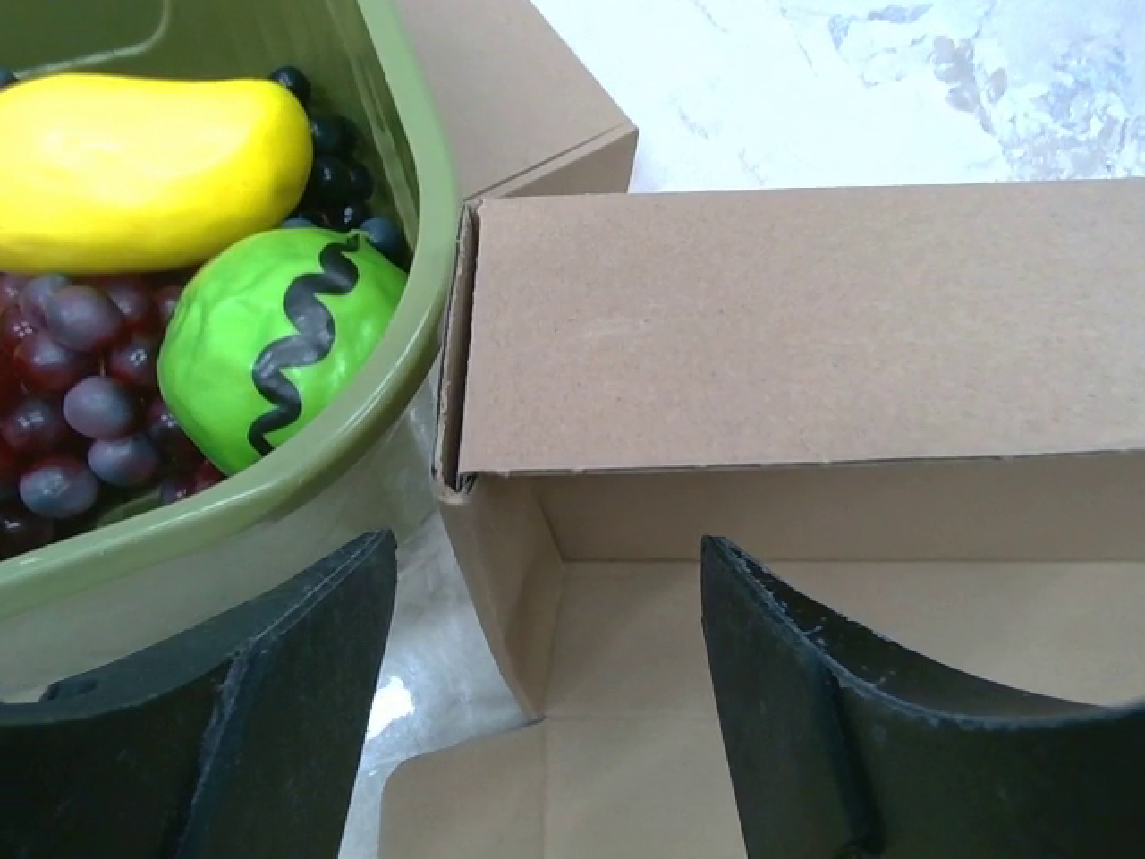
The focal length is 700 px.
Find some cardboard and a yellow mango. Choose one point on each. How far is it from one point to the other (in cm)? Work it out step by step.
Cardboard: pixel (534, 129), depth ≈ 30.9 cm
Yellow mango: pixel (129, 174), depth ≈ 22.1 cm
Gap in the image plane ≈ 13.4 cm
Depth gap = 30.9 - 22.1 = 8.8 cm
Straight-line distance = √(gap in the image plane² + depth gap²) = √(13.4² + 8.8²) = 16.0 cm
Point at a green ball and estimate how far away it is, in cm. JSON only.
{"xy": [276, 323], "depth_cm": 18.2}
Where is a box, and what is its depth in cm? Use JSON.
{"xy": [877, 385], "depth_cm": 13.3}
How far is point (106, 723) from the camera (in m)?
0.057
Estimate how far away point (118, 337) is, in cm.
22.6
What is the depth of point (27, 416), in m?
0.217
